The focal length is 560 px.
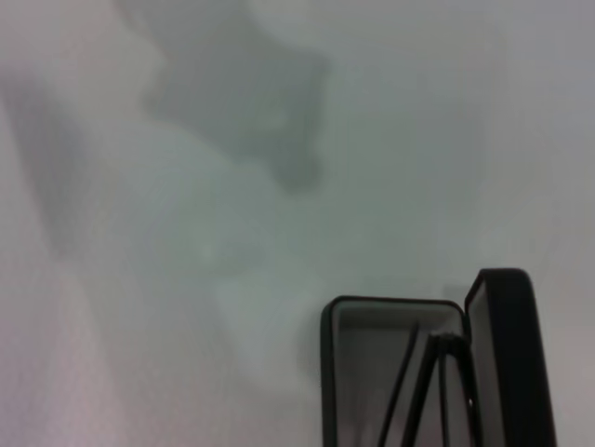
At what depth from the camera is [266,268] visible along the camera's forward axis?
0.852 ft

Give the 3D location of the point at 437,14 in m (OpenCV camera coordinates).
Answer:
(0.083, -0.131, 0.354)

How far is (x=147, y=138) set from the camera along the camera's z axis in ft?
0.87

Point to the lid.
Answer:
[507, 354]

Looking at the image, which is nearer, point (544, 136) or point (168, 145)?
point (168, 145)

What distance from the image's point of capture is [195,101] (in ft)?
0.92

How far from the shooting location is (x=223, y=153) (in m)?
0.28

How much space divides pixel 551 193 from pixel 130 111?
0.24 metres

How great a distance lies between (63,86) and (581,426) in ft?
1.00

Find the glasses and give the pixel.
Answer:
(422, 379)

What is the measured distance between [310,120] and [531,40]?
176mm

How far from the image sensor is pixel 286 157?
288 mm

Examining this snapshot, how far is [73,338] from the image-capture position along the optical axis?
22.6cm

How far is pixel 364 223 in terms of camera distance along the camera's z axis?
0.29m

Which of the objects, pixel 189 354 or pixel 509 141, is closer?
pixel 189 354

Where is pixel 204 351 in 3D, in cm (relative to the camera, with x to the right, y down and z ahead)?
(-4.2, 5.4, 24.0)

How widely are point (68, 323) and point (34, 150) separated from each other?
0.250ft

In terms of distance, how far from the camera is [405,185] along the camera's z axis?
1.005 feet
